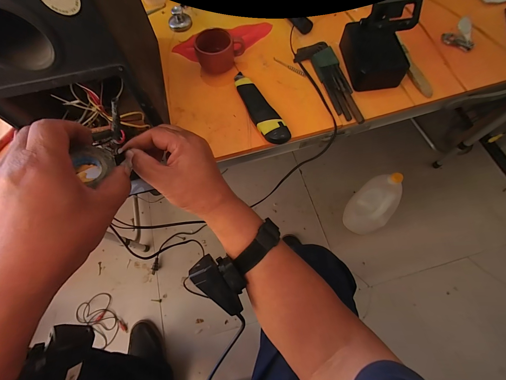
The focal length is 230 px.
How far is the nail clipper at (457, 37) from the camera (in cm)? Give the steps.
Opposite edges: (465, 16), (465, 51)
Real size across the line of sight ≈ 6.0 cm
Size in the image = 51 - 16 = 35 px
Depth = focal length × real size / size in the image = 230 × 6.0 / 35 = 39.4 cm
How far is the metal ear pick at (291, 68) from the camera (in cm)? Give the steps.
Opposite edges: (273, 59), (305, 75)
Real size across the line of sight ≈ 6.4 cm
Size in the image = √((305 - 273)² + (75 - 59)²) = 36 px
Depth = focal length × real size / size in the image = 230 × 6.4 / 36 = 40.9 cm
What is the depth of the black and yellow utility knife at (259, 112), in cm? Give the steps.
Opposite edges: (234, 77), (285, 142)
Real size across the line of sight ≈ 13.5 cm
Size in the image = √((285 - 234)² + (142 - 77)²) = 83 px
Depth = focal length × real size / size in the image = 230 × 13.5 / 83 = 37.4 cm
